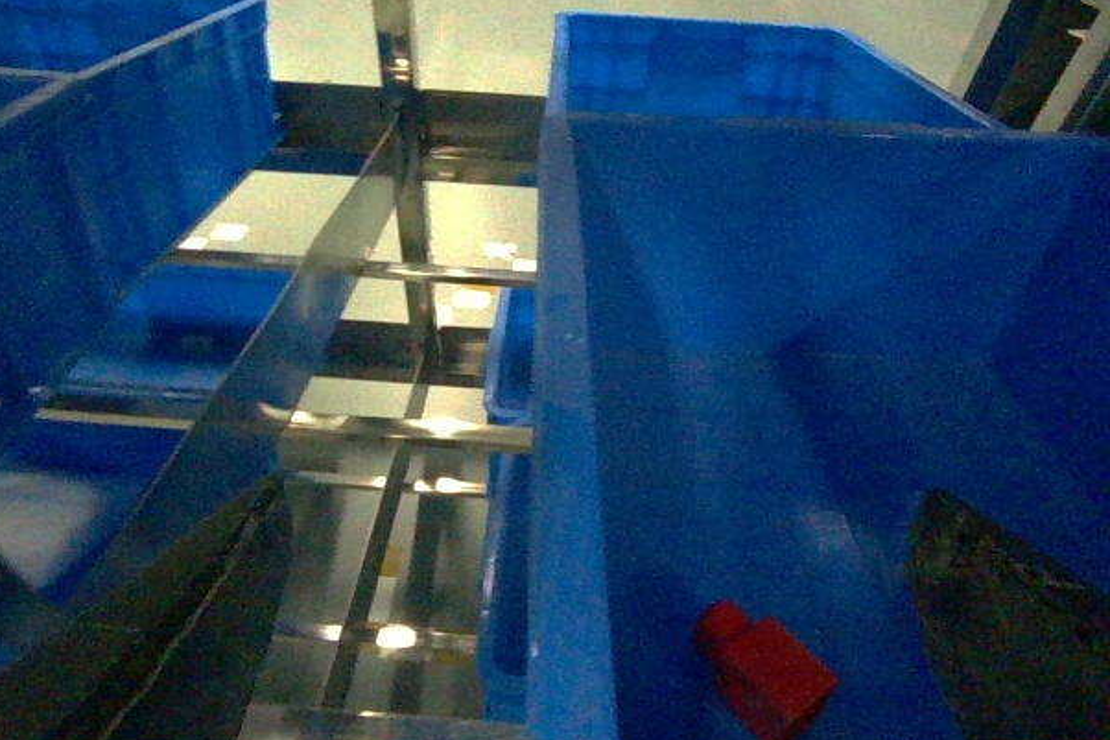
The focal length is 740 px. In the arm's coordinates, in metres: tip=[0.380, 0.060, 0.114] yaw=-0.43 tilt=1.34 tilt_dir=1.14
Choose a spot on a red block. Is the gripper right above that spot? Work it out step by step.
Red block: at (766, 670)
Going straight down, the gripper lands at: (566, 710)
Error right in the picture ≈ 0.090 m
Error up in the picture ≈ 0.068 m
Picture right, in the arm's axes = (cos(yaw), sin(yaw)) = (cos(-0.43), sin(-0.43)) = (0.909, -0.417)
Picture up, in the arm's axes = (-sin(yaw), cos(yaw)) = (0.417, 0.909)
Move = error right × picture right + error up × picture up = 0.090 × (0.909, -0.417) + 0.068 × (0.417, 0.909) = (0.110, 0.024) m
New position = tip + move = (0.380, 0.060) + (0.110, 0.024) = (0.490, 0.084) m
Distance to move = √(0.110² + 0.024²) = 0.113 m
Lined up (within 0.02 m)? 0.113 ≥ 0.02, so no
